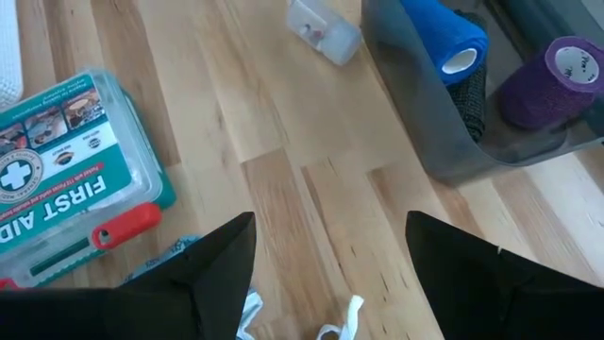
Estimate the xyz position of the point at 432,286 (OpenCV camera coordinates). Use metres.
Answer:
(0.036, 0.034, 0.090)

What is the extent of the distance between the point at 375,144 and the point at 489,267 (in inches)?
7.46

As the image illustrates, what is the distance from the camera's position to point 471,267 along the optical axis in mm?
72

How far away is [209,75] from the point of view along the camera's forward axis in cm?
27.3

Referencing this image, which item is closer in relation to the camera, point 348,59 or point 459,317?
point 459,317

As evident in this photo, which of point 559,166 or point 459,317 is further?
point 559,166

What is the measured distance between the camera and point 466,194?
9.31 inches

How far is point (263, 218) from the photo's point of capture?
0.23 m

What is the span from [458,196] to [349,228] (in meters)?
0.09

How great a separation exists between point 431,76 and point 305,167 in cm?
11.3

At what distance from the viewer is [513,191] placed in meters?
0.24

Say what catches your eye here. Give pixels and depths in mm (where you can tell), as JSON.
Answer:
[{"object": "blue roll", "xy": [444, 35], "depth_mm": 191}, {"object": "clear vial", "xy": [323, 30]}, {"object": "purple roll", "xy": [553, 80], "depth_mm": 201}]

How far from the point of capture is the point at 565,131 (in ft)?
0.81

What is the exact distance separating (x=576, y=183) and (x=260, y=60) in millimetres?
276

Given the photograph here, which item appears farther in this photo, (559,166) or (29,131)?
(559,166)

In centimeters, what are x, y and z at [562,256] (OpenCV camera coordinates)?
(18.4, 6.1, 22.1)

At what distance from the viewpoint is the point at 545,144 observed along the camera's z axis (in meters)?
0.24

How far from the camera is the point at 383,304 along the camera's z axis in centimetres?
21.6
